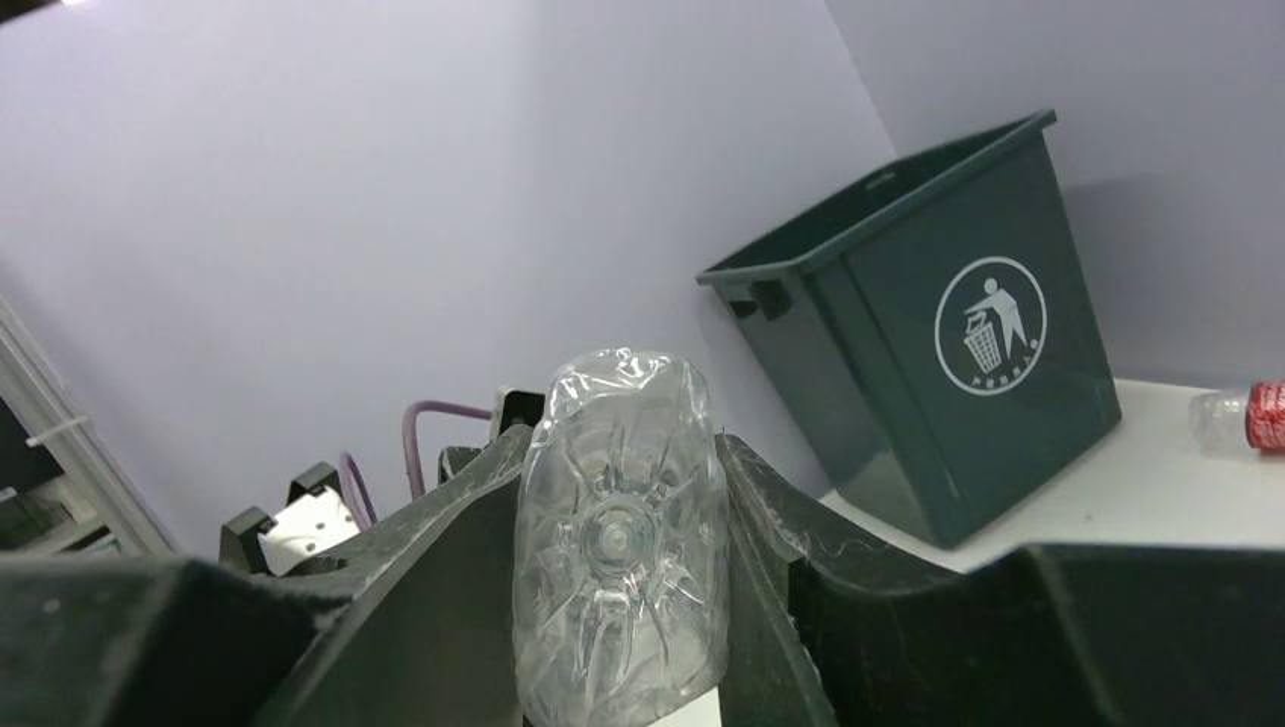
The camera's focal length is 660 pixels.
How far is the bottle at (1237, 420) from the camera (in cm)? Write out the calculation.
Real span ≈ 5.1 cm
Edge pixels: (1237, 391), (1237, 449)
Span in the image = 449 - 391 = 58 px
Distance from the camera = focal length · real span / span in the image = 660 · 5.1 / 58 = 58.0 cm
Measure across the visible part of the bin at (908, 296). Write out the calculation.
Real span ≈ 41.6 cm
Edge pixels: (865, 179), (1043, 480)
Span in the image = √((1043 - 865)² + (480 - 179)²) = 350 px
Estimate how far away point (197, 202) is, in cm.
70.0
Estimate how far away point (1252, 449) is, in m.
0.579
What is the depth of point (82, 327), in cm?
68.4
